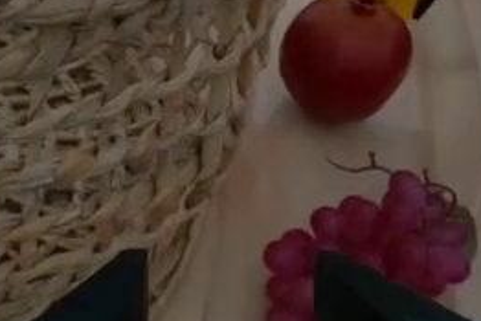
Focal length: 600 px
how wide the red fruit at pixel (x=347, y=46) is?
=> about 80 mm
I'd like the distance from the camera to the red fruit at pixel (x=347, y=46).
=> about 357 mm
